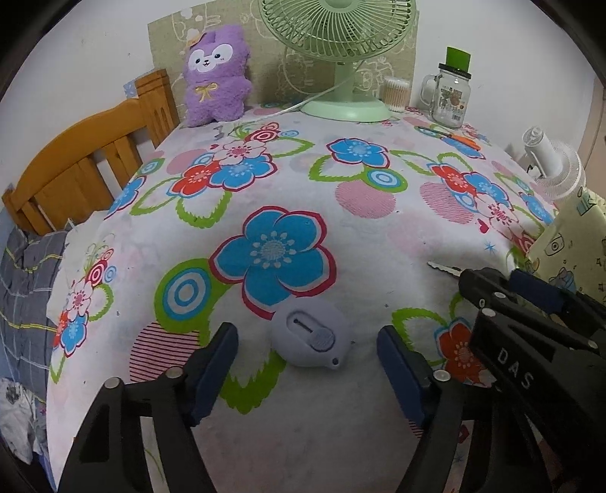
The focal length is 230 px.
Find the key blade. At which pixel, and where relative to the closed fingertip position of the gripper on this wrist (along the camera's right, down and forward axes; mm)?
(450,270), offset (104, -31, 14)

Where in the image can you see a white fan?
(549, 167)

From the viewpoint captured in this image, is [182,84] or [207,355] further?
[182,84]

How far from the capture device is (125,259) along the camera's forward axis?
0.16m

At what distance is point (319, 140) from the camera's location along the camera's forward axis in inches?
10.63

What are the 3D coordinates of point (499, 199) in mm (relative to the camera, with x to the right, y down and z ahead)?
(239, -81, 205)

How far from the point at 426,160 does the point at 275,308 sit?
257 mm

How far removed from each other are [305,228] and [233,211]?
0.212 ft

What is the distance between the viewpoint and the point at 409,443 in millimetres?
83

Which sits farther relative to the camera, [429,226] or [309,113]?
[309,113]

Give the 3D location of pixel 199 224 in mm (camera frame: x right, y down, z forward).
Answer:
(-89, -34, 179)

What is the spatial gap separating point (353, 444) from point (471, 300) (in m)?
0.10

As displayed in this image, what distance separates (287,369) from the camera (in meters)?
0.11

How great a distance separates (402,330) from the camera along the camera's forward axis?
0.400 feet

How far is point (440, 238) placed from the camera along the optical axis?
164 millimetres

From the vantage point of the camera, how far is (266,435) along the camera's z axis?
3.55 inches

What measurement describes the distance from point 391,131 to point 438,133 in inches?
4.58

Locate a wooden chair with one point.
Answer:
(87,167)

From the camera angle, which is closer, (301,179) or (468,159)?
(301,179)

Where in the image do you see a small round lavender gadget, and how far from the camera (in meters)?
(311, 338), 0.112 meters

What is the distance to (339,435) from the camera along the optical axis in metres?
0.09
